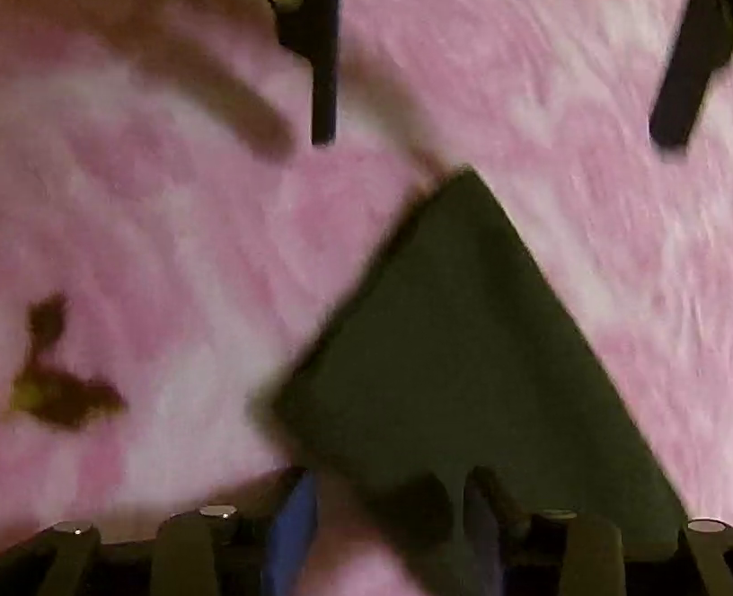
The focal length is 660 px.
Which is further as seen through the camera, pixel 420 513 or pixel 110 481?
pixel 420 513

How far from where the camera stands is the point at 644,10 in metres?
0.491

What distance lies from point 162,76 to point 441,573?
0.181 metres

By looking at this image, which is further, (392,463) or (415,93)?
(415,93)

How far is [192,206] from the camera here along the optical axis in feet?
0.637

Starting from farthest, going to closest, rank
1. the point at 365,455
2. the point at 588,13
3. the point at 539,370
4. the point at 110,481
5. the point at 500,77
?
the point at 588,13
the point at 500,77
the point at 539,370
the point at 365,455
the point at 110,481

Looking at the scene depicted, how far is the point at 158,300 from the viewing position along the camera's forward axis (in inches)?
6.99

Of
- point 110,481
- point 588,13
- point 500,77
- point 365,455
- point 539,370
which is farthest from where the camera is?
point 588,13

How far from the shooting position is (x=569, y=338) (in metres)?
0.254

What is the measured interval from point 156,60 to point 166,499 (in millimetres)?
137

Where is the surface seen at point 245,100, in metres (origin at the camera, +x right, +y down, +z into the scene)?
(-0.041, -0.067, 0.219)

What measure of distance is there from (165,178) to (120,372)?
61mm

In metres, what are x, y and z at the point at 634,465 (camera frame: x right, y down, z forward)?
(0.110, 0.068, 0.254)

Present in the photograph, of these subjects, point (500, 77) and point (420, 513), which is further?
point (500, 77)

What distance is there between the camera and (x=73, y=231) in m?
0.169

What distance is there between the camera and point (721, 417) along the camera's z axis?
33.8cm

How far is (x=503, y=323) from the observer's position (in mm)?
239

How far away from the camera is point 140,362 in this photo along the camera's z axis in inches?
6.62

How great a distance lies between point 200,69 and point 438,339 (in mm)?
121

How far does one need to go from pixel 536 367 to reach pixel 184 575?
0.597ft

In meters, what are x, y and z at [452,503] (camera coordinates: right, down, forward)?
(0.027, 0.064, 0.202)

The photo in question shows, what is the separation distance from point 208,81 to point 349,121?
0.188 ft

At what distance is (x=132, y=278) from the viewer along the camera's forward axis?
175 millimetres
